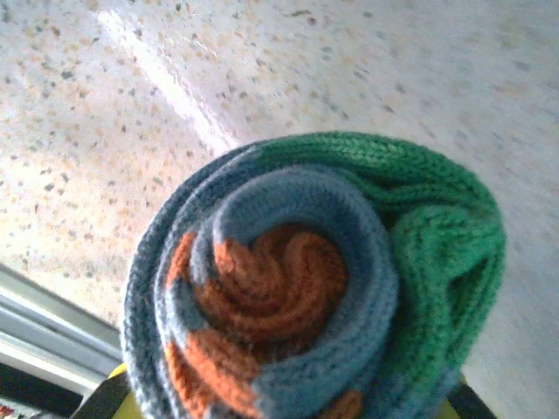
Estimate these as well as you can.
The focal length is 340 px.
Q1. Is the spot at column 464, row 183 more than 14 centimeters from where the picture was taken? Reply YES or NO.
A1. NO

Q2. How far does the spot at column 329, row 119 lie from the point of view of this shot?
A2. 12.0 centimeters

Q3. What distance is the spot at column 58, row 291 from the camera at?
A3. 19.1 centimeters

